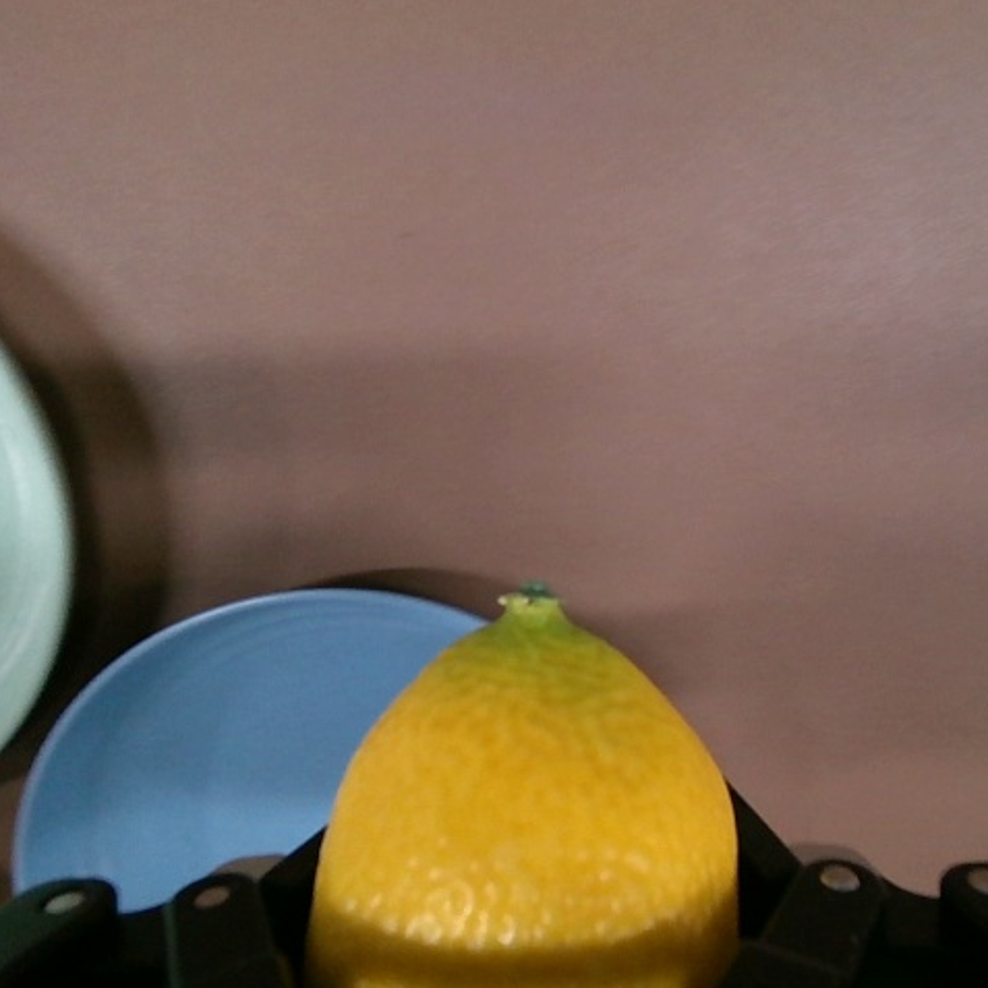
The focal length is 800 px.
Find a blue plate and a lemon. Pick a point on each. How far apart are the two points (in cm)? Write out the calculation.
Blue plate: pixel (199, 759), depth ≈ 24.9 cm
Lemon: pixel (531, 831), depth ≈ 9.0 cm
Difference in the image plane ≈ 12.7 cm
Depth difference = 24.9 - 9.0 = 15.9 cm
Total distance = √(difference in the image plane² + depth difference²) = √(12.7² + 15.9²) = 20.3 cm
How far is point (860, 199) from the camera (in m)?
0.23
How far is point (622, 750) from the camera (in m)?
0.10
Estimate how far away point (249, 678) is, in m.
0.24
